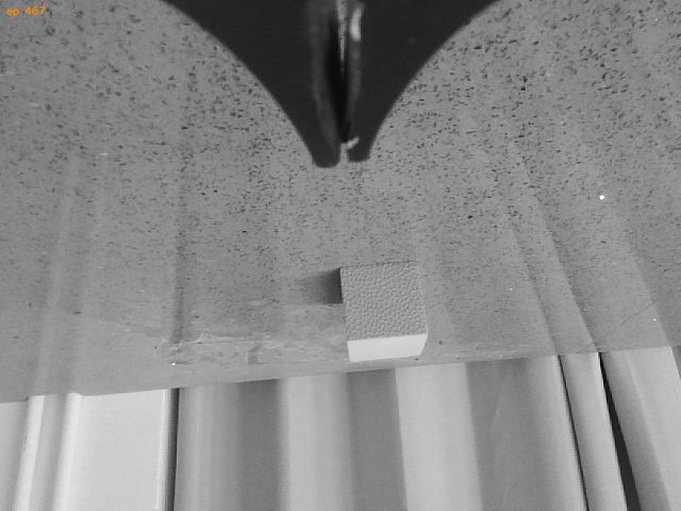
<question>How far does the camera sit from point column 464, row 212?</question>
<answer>about 341 mm</answer>
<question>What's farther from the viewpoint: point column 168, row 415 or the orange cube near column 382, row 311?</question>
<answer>point column 168, row 415</answer>
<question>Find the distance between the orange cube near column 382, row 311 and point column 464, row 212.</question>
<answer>about 96 mm</answer>
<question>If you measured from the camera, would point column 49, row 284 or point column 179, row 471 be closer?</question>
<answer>point column 49, row 284</answer>
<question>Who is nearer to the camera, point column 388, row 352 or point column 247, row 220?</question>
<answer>point column 247, row 220</answer>
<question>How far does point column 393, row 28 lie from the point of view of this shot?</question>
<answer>about 66 mm</answer>
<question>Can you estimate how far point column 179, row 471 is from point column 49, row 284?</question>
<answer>about 372 mm</answer>
